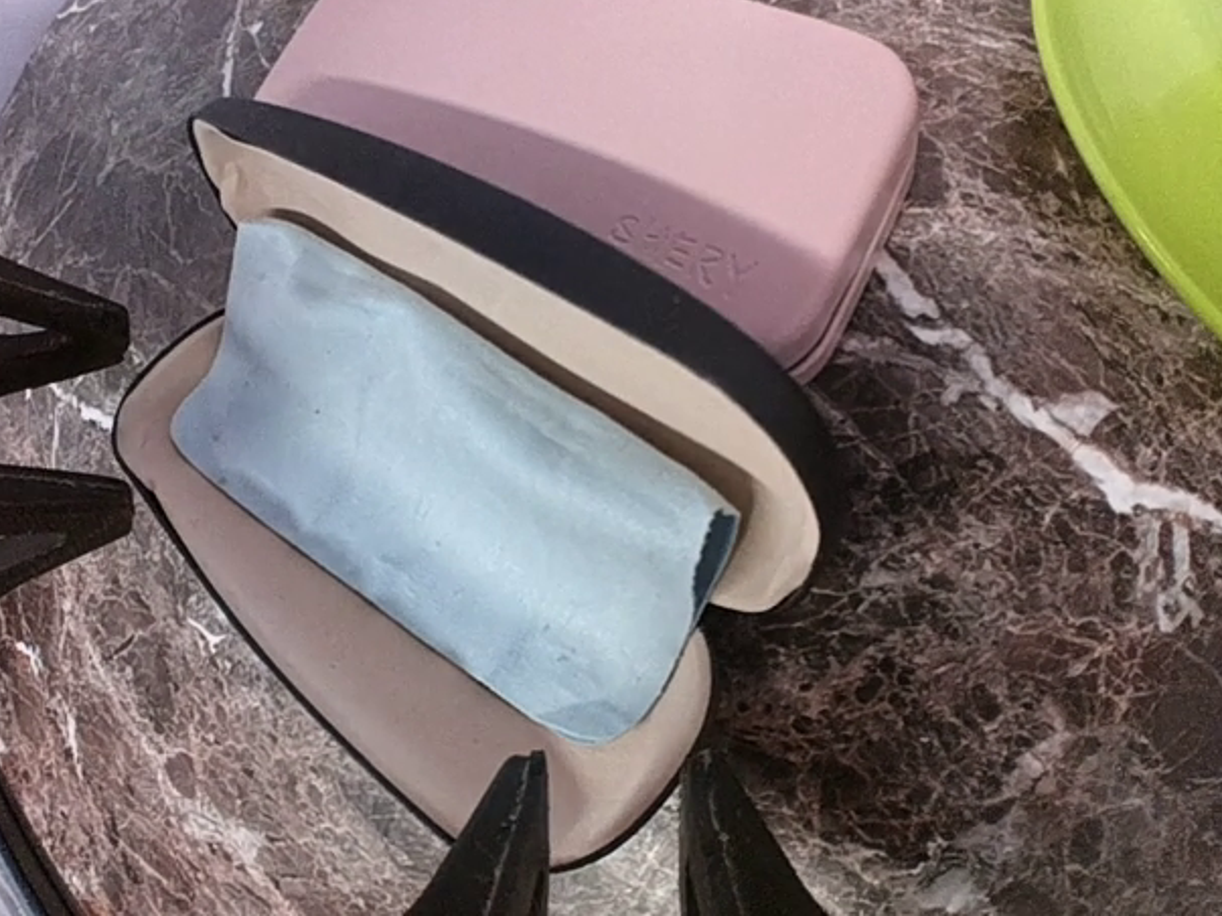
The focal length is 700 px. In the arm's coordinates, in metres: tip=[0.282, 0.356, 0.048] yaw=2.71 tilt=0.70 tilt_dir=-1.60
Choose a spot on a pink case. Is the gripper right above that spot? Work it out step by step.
Pink case: at (590, 86)
Going straight down, the gripper lands at: (643, 756)
Gap right in the image: about -0.005 m
Gap up in the image: about 0.120 m
Image right, in the arm's axes = (cos(yaw), sin(yaw)) = (cos(2.71), sin(2.71)) = (-0.908, 0.418)
Image up, in the arm's axes = (-sin(yaw), cos(yaw)) = (-0.418, -0.908)
Move = gap right * image right + gap up * image up = -0.005 * (-0.908, 0.418) + 0.120 * (-0.418, -0.908) = (-0.046, -0.111) m
Target = tip + move = (0.282, 0.356) + (-0.046, -0.111) = (0.236, 0.245) m
Length of the move = sqrt((-0.046)^2 + (-0.111)^2) = 0.120 m
Lined up (within 0.02 m)? 0.120 >= 0.02, so no
